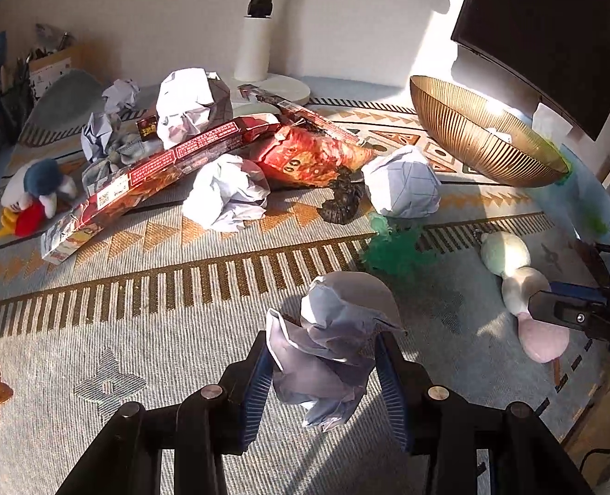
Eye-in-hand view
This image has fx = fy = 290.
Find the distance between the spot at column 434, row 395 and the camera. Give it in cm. 6.7
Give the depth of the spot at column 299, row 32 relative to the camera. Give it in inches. 14.8
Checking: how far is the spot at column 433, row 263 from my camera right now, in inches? 7.5
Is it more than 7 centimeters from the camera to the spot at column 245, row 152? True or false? True
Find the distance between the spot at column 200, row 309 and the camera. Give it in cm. 14.2
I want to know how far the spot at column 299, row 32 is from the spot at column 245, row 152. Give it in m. 0.370
